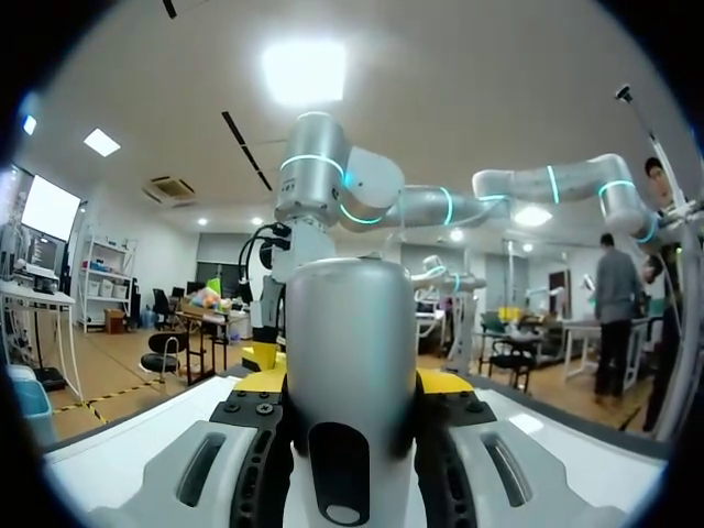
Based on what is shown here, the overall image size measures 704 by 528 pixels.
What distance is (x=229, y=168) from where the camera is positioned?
8.576 ft

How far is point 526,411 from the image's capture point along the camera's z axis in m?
0.272

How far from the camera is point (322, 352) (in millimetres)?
73

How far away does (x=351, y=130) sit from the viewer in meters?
2.040

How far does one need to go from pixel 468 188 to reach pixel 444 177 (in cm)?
45.2

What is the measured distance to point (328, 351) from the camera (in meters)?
0.073

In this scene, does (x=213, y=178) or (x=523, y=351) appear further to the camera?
(x=213, y=178)

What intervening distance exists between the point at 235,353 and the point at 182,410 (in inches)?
145.35

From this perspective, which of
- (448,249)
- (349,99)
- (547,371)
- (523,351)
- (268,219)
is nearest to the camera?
(349,99)

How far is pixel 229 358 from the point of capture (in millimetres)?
2883

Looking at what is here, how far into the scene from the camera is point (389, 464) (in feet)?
0.217

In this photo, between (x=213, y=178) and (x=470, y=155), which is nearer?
(x=470, y=155)

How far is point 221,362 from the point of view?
8.098ft

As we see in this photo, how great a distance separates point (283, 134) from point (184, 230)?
4.124 metres

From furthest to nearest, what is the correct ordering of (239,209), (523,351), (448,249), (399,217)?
(448,249) > (239,209) > (523,351) > (399,217)

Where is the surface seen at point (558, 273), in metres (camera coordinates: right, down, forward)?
(4.471, 0.015, 3.769)

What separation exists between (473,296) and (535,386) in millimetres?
1662

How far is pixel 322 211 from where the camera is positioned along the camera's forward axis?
294 mm

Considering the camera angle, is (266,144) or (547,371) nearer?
(266,144)

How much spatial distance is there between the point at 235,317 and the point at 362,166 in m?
2.089

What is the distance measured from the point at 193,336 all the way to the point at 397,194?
4.748m

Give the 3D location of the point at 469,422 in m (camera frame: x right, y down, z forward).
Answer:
(0.036, 0.048, 0.057)

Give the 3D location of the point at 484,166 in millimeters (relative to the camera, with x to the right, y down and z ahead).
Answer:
(1541, -1290, 2318)
